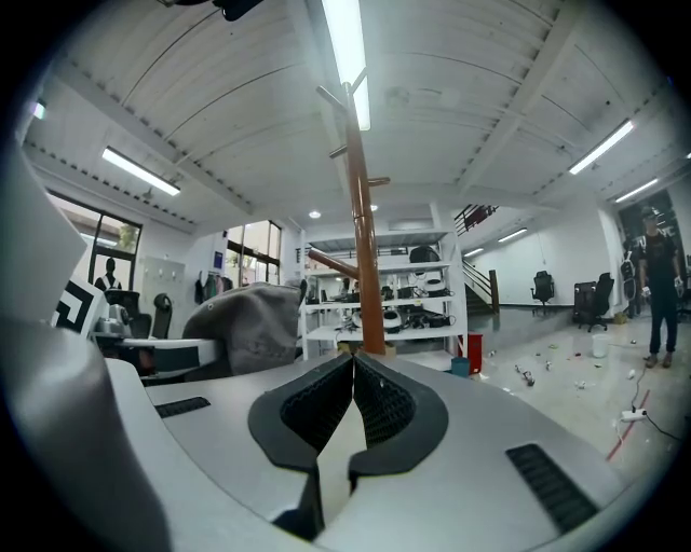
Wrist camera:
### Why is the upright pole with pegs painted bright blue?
The pole with pegs isn't blue; it's brown.

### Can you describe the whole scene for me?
A gripper with dark fingers is in the foreground, with a brown pegged pole rising just beyond it and a grey fabric-covered shape to the left. Behind them are white shelves full of equipment, large windows and a staircase. On the right, a person in dark clothes stands on a shiny floor scattered with small items, with office chairs further back.

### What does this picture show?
It shows a fisheye view from a gripper with dark, textured fingers in front of a brown wooden coat rack, inside a bright workshop-like room.

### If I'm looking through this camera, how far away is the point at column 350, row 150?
28cm.

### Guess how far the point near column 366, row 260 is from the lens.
I'd estimate 24cm.

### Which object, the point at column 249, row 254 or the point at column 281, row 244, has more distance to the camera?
The more distant is the point at column 281, row 244.

